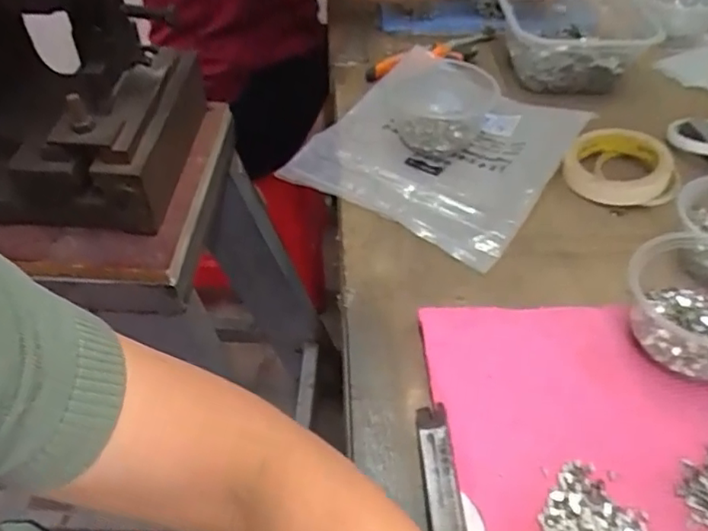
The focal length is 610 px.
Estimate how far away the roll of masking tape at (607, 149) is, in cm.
62.1
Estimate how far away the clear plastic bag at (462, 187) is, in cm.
64.2
